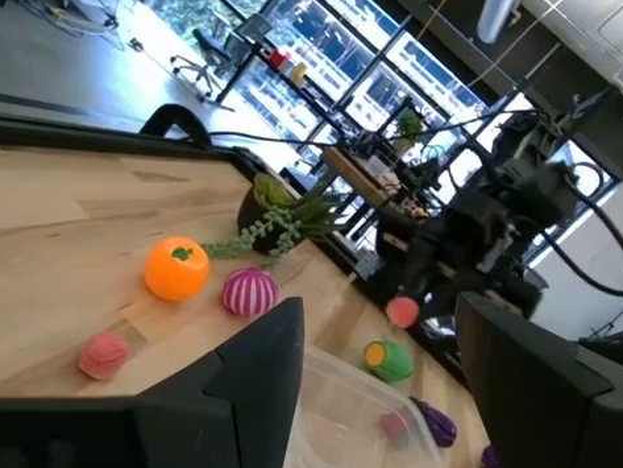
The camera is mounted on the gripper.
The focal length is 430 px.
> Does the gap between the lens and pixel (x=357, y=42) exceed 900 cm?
No
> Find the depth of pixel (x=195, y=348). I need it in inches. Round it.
14 in
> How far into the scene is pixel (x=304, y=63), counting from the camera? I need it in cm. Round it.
401 cm
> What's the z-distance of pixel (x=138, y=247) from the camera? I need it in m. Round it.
0.41 m
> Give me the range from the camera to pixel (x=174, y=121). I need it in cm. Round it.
70 cm
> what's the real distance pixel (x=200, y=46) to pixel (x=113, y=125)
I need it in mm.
1810 mm
